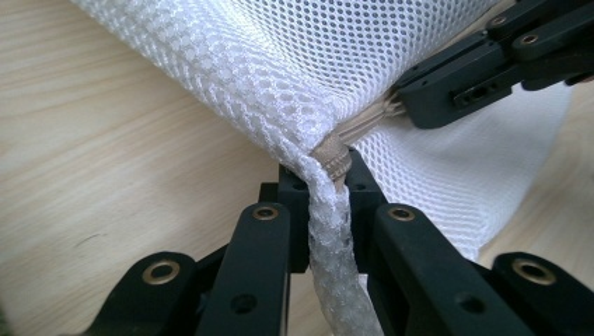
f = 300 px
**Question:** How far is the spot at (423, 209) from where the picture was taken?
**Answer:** The depth is 16.6 cm.

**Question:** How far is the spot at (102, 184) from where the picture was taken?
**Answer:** The depth is 13.8 cm.

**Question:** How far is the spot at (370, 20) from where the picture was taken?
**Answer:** The depth is 15.9 cm.

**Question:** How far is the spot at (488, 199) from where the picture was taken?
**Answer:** The depth is 18.7 cm.

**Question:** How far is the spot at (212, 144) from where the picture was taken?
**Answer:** The depth is 16.2 cm.

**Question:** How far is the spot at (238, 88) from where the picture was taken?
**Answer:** The depth is 9.8 cm.

